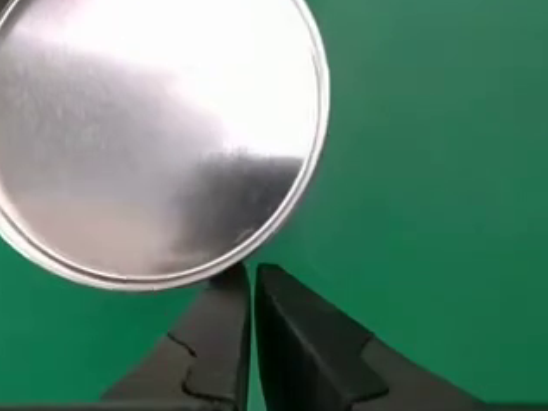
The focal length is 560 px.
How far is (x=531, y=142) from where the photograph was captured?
0.672ft

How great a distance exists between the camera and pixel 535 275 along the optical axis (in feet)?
0.67

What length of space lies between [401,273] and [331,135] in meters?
0.05

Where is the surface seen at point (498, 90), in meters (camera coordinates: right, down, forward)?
(0.077, -0.040, 0.204)

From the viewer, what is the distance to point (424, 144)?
7.99 inches

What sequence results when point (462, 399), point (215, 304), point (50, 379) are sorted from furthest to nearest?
point (50, 379) > point (215, 304) > point (462, 399)

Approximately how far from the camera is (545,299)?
20.6 centimetres

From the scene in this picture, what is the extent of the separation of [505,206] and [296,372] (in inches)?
5.95

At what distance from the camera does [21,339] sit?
0.19m

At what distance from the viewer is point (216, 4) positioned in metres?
0.10

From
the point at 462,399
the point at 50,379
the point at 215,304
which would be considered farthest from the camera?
the point at 50,379

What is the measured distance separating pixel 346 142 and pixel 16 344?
0.14 meters

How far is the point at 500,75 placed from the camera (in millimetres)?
204

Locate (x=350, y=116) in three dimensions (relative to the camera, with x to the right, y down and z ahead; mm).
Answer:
(26, -31, 201)

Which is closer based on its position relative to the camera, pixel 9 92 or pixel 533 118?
pixel 9 92

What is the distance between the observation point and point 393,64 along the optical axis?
20.2 cm

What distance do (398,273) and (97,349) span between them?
109mm

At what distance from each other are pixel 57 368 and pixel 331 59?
147 mm

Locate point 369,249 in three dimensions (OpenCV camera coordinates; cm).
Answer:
(3.2, 1.5, 20.2)

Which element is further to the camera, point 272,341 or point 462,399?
point 272,341

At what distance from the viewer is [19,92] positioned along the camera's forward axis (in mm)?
102

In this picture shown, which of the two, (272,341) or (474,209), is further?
(474,209)

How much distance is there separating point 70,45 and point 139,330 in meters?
0.12
